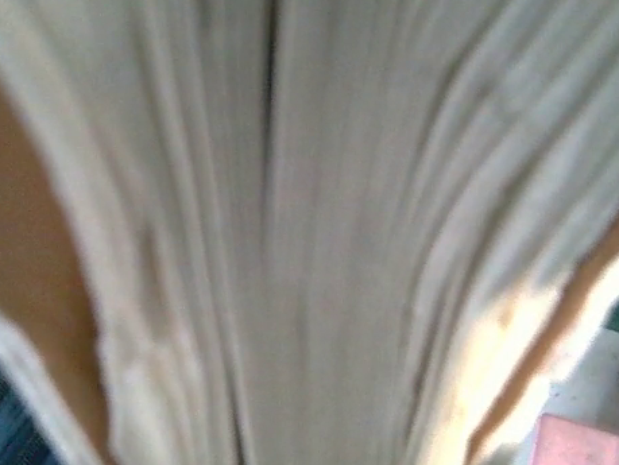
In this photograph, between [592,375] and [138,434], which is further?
[592,375]

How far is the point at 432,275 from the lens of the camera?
55 millimetres

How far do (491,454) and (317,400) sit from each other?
2.3 centimetres

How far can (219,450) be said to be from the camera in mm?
56

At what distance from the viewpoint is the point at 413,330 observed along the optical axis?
5.6cm

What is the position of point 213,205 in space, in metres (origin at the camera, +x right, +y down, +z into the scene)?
(-0.009, -0.003, 0.051)

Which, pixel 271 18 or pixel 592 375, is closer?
pixel 271 18

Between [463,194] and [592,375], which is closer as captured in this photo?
[463,194]

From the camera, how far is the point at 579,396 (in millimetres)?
258

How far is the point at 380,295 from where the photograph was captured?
0.055 m

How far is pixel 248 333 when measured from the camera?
5.3cm

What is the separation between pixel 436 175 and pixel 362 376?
0.022 m

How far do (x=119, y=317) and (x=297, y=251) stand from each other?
20 mm

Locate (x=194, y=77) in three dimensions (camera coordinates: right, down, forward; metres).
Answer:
(-0.011, -0.014, 0.049)

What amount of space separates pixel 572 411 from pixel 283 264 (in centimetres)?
25.8

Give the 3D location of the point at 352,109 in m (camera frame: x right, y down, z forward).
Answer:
(0.004, -0.012, 0.051)

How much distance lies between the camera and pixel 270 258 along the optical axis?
0.172 ft

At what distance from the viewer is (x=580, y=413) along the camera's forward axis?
256 mm

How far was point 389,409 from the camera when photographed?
0.056 m

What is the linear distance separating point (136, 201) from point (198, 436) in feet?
0.083

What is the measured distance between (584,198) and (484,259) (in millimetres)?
13
